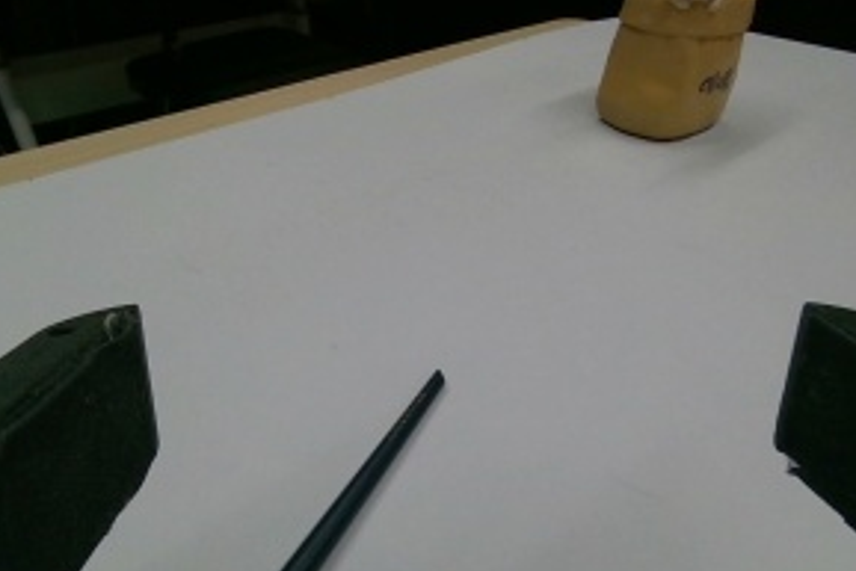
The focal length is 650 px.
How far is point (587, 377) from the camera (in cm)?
22.7
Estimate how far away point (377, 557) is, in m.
0.171
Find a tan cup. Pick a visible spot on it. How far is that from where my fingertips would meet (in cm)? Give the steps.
Where the fingertips would meet: pixel (475, 368), depth ≈ 11.4 cm
Tan cup: pixel (670, 66), depth ≈ 36.4 cm
Forward = object depth - fingertip depth = 36.4 - 11.4 = 25.0 cm
Right of the fingertips ≈ 13.2 cm
Down from the fingertips ≈ -15.5 cm
Distance = sqrt(forward^2 + right^2 + down^2) = sqrt(25.0^2 + 13.2^2 + (-15.5)^2) = 32.2 cm
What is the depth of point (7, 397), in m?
0.066
